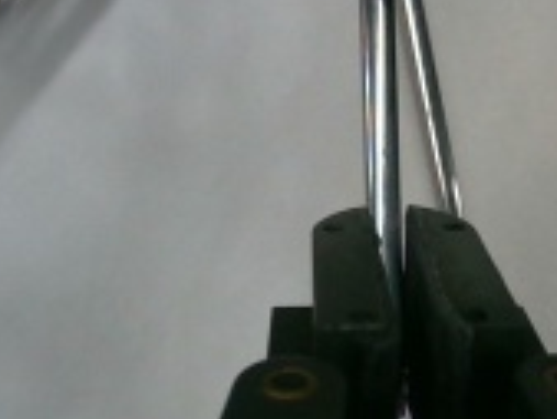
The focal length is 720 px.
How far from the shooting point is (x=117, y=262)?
0.180 m

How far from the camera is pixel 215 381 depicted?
0.576 feet

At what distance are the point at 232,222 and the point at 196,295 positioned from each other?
20 millimetres

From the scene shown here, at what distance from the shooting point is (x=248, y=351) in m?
0.176

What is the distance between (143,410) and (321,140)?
3.14 inches

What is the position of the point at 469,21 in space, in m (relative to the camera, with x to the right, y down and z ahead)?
(0.051, -0.050, 0.188)

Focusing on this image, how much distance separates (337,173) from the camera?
0.183 meters

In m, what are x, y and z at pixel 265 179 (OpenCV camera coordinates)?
(-0.003, -0.007, 0.182)

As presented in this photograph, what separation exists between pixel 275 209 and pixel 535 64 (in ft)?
0.261

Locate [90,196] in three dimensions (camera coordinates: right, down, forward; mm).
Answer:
(-46, -3, 182)

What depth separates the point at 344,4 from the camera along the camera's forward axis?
189 mm

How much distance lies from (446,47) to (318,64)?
3.5 cm

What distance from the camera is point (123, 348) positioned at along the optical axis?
0.579 ft

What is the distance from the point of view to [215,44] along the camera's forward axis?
187mm

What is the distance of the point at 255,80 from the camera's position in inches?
7.32

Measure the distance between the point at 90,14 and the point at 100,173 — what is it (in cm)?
4.2

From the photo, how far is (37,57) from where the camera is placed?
0.613 feet

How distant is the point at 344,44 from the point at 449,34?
0.028m
